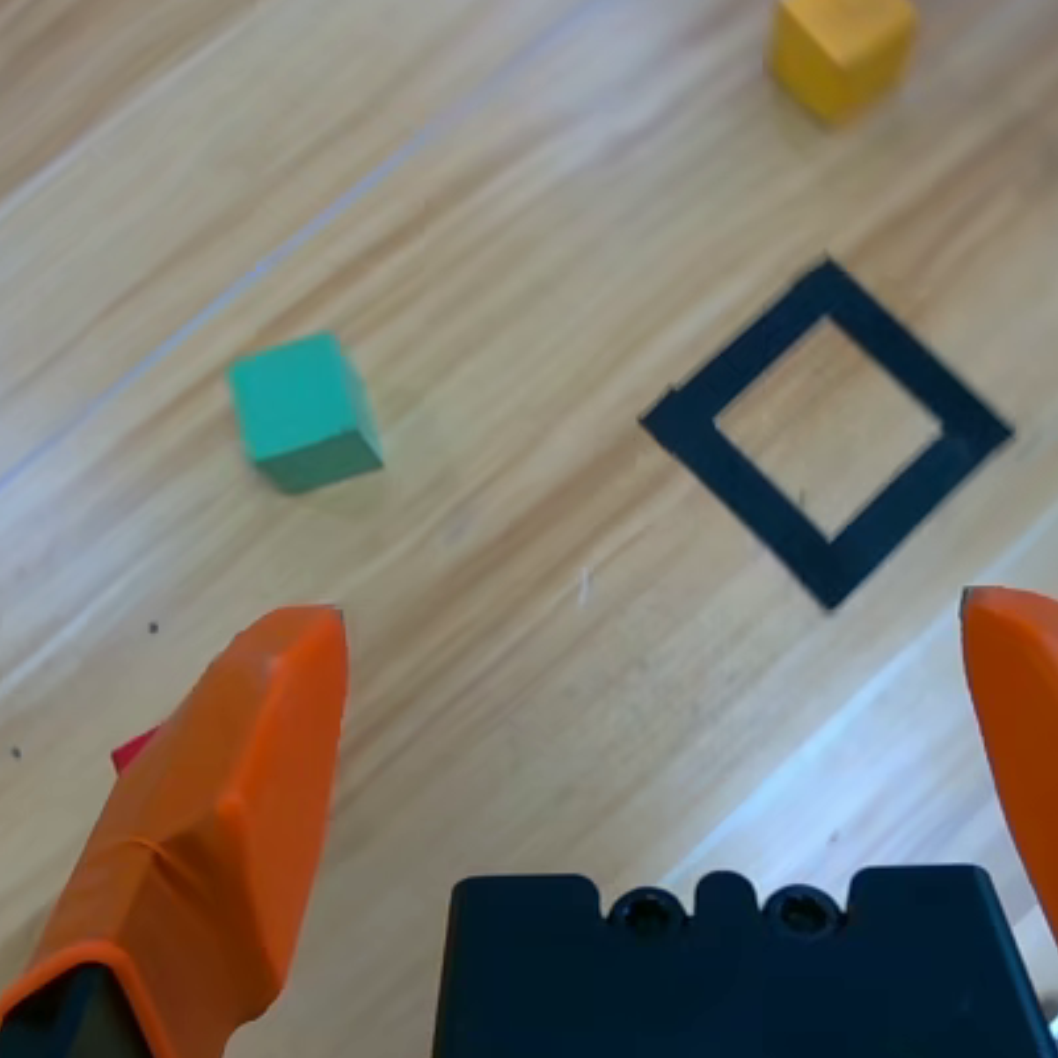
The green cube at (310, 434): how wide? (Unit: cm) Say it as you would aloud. Four centimetres
